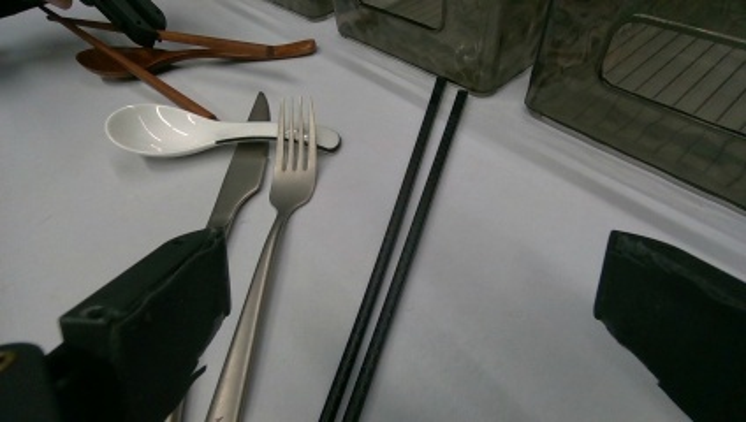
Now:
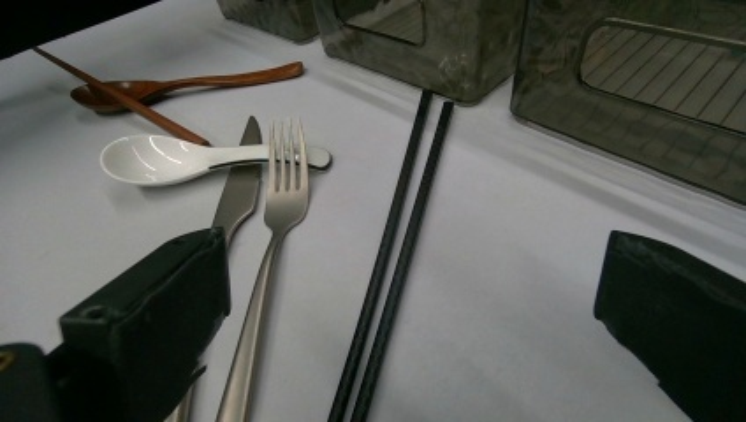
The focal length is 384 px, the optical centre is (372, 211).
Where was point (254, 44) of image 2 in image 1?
[266, 19]
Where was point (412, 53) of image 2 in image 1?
[429, 38]
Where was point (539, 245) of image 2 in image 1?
[546, 242]
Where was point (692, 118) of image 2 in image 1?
[711, 123]
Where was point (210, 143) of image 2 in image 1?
[217, 117]
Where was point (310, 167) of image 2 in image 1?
[318, 148]
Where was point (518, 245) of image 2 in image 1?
[525, 240]
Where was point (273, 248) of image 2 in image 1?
[277, 228]
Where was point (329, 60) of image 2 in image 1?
[343, 40]
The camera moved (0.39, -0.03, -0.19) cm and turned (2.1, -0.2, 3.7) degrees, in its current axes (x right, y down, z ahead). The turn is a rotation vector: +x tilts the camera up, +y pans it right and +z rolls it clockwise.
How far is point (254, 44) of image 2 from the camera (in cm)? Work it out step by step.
In image 1: (266, 19)
Lens distortion: small
Without the rotation = (266, 19) rotated by (-2.1, 0.2, -3.7) degrees = (258, 43)
Shift in x = 258 - 254 = 4 px, too small to triangulate
Estimated depth ≈ 35.3 cm
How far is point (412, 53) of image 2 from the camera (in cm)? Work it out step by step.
In image 1: (429, 38)
Lens distortion: small
Without the rotation = (429, 38) rotated by (-2.1, 0.2, -3.7) degrees = (419, 51)
Shift in x = 419 - 412 = 7 px, too small to triangulate
Estimated depth ≈ 24.0 cm
